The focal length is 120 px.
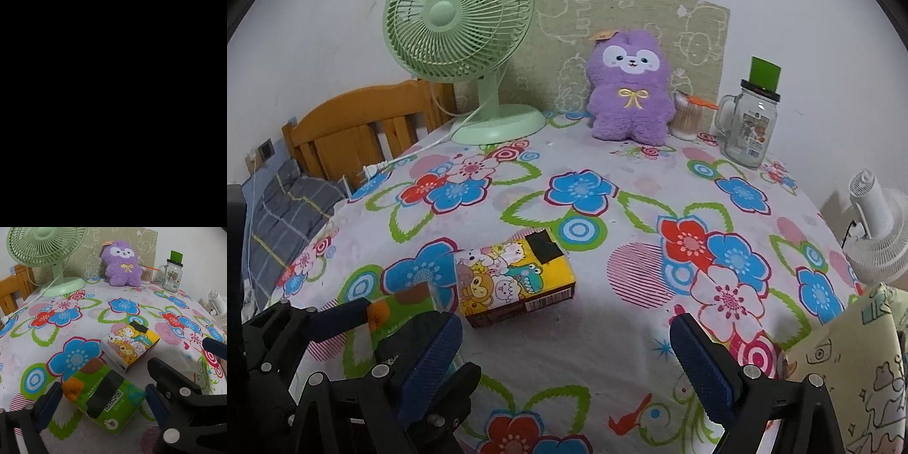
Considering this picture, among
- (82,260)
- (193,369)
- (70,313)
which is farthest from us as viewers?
(82,260)

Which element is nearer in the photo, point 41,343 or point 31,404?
point 31,404

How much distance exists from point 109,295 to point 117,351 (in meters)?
0.228

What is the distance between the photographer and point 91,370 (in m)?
0.111

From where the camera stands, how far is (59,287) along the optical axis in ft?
1.033

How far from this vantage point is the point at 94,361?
0.117m

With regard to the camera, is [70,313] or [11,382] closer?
[11,382]

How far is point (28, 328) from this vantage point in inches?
7.61

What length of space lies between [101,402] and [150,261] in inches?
23.80

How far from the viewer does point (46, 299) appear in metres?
0.292

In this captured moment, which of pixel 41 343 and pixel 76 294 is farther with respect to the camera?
pixel 76 294

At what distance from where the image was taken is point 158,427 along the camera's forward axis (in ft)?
0.313

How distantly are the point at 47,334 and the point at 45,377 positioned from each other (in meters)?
0.087

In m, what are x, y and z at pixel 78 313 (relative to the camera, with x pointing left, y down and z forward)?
(0.075, -0.061, 0.238)

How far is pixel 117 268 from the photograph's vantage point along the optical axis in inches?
13.51

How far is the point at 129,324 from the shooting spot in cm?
17.4

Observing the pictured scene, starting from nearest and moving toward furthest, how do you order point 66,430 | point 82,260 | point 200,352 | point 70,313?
point 66,430, point 200,352, point 70,313, point 82,260

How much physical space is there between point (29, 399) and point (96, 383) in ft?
0.312

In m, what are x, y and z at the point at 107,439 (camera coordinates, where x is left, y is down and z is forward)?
(0.004, 0.100, 0.085)

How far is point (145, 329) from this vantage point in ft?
0.567

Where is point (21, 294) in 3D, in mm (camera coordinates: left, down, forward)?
(408, -228, 372)

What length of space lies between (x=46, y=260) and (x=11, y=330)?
0.654 feet
